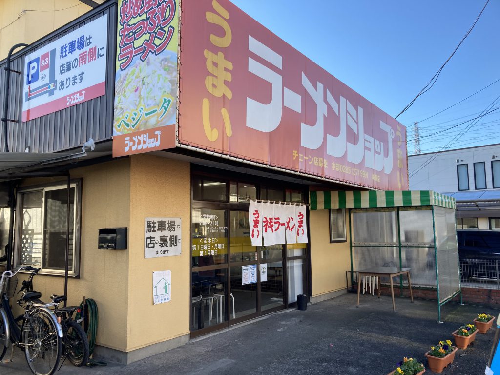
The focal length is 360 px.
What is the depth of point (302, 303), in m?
8.63
